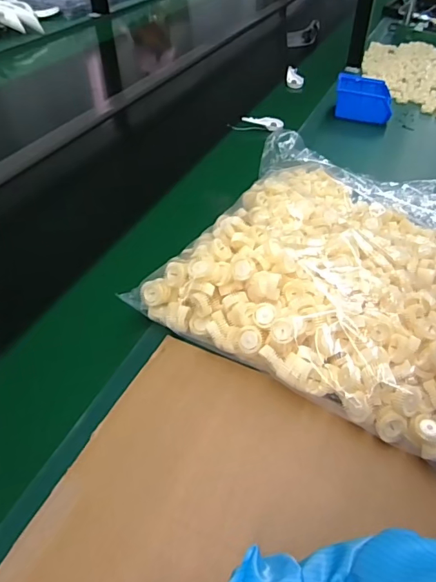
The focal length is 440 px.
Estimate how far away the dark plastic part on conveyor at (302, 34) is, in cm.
146.8
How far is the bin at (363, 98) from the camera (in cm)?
105.9
